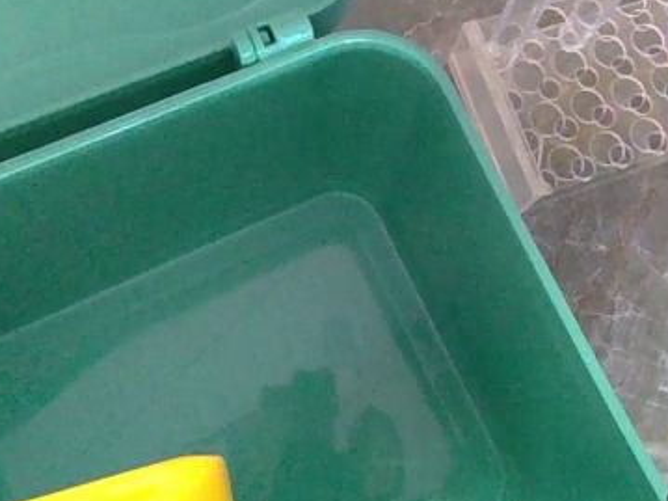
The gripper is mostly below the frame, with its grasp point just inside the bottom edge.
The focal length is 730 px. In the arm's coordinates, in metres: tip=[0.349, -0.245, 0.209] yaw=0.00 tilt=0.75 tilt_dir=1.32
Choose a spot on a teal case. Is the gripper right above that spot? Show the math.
Teal case: pixel (162, 224)
Going straight down, the gripper lands at: (342, 444)
Gap right in the image ≈ -0.063 m
Gap up in the image ≈ 0.071 m
Image right, in the arm's axes = (cos(yaw), sin(yaw)) = (cos(0.00), sin(0.00)) = (1.000, 0.000)
Image up, in the arm's axes = (-sin(yaw), cos(yaw)) = (0.000, 1.000)
Move = gap right × image right + gap up × image up = -0.063 × (1.000, 0.000) + 0.071 × (0.000, 1.000) = (-0.063, 0.071) m
Goal = tip + move = (0.349, -0.245) + (-0.063, 0.071) = (0.286, -0.174) m
Length of the move = √((-0.063)² + 0.071²) = 0.095 m
Lined up (within 0.02 m)? 0.095 ≥ 0.02, so no
